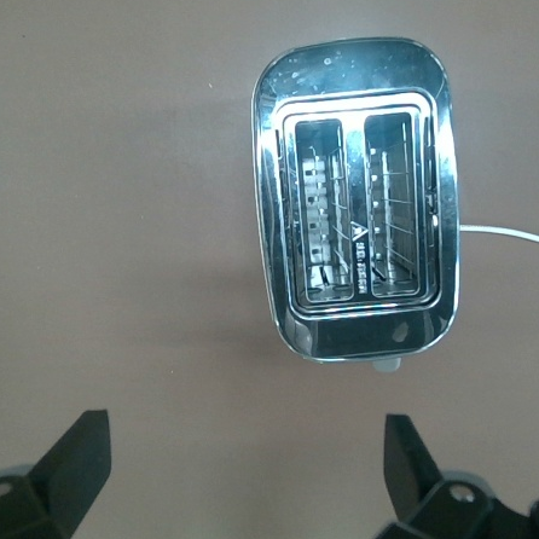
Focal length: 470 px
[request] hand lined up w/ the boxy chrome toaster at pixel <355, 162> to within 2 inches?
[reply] No
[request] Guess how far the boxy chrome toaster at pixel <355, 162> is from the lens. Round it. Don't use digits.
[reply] Fourteen inches
